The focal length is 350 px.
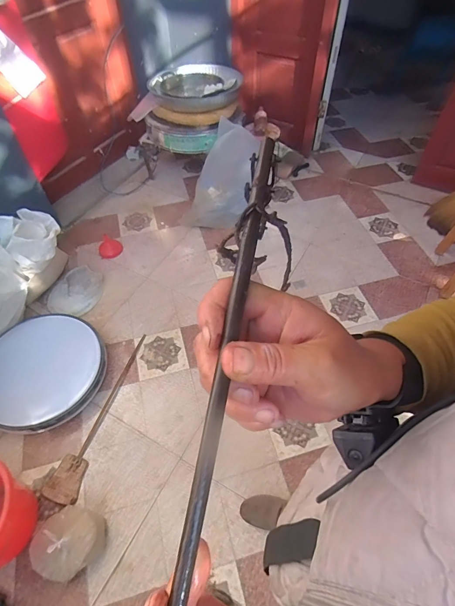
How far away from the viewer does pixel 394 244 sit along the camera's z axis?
73.19 inches

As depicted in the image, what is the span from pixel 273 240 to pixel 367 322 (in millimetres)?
654

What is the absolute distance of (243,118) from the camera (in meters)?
2.033

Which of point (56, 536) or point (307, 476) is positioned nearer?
point (307, 476)

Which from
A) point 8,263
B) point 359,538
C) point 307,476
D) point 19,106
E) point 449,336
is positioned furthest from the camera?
point 19,106

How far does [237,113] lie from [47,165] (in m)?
1.103

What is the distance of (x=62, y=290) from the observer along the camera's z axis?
5.368ft

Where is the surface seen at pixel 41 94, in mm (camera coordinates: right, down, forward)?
(-942, -1059, 1764)

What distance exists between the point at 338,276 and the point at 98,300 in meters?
1.170

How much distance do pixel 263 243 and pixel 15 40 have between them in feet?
4.743

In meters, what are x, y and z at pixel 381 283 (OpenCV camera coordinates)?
(0.758, -0.095, 1.708)

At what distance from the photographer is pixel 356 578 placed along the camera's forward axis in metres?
0.193

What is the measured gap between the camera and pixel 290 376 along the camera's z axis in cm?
18.3

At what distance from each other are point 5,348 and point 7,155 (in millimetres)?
857

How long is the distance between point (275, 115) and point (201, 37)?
650 mm

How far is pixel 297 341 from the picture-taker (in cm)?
19.7

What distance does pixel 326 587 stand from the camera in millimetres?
205

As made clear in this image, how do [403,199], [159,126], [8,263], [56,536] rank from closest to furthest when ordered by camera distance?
[56,536] < [8,263] < [159,126] < [403,199]

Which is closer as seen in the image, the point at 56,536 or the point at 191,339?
the point at 56,536

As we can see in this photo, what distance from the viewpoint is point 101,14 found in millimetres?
1889

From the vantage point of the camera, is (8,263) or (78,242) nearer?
(8,263)

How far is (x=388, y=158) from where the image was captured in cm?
237.9

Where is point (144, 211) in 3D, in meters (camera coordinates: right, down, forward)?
(-0.499, -0.554, 2.103)
